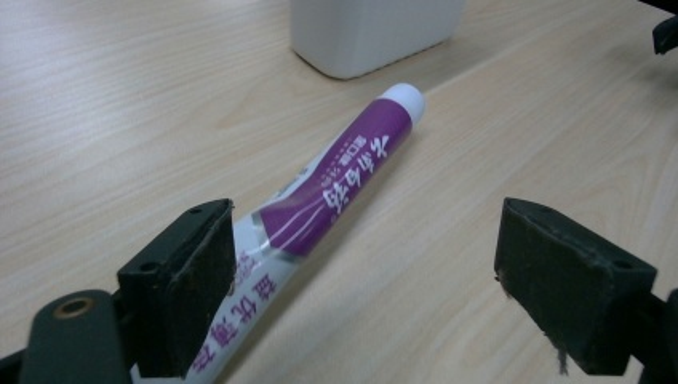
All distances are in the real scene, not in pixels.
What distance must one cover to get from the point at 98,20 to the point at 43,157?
149 mm

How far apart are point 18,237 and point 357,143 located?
0.154m

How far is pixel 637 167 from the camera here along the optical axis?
22.7 cm

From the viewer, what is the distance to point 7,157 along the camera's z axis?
0.173 meters

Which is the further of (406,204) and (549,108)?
(549,108)

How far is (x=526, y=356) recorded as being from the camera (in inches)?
5.57

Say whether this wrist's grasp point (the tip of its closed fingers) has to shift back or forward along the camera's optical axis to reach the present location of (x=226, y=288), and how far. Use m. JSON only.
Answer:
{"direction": "back", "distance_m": 0.025}

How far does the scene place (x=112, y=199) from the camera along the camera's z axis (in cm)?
16.5

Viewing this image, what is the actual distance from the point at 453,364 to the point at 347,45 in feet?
0.623

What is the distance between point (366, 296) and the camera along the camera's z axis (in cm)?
15.0

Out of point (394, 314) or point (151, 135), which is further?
point (151, 135)

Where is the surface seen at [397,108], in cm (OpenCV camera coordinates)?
(3.2, -4.6, 18.8)

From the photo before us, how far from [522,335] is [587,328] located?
0.308 ft

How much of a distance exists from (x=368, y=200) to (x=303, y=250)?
5.8 cm

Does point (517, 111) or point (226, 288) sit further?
point (517, 111)

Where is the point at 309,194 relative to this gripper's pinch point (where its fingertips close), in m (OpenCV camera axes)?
(-0.022, -0.007, 0.037)

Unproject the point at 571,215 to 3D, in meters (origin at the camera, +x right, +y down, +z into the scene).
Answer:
(0.131, 0.013, 0.194)

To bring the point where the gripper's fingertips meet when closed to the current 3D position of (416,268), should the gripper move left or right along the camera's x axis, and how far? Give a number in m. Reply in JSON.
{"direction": "right", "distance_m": 0.026}

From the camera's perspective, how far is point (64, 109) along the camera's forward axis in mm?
199

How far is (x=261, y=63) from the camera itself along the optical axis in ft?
0.827

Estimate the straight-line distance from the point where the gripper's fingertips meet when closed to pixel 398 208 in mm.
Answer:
72

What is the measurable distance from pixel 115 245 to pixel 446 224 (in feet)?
0.512

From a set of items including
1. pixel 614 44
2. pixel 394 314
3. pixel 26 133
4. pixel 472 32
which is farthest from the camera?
pixel 614 44

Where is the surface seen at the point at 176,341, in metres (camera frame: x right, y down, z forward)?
(-0.031, 0.028, 0.065)

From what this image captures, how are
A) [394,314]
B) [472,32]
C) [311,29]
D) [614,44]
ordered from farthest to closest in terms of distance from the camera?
[614,44] > [472,32] > [311,29] > [394,314]

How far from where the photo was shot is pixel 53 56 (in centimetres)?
22.9

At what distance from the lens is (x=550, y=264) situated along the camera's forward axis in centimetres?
7.5
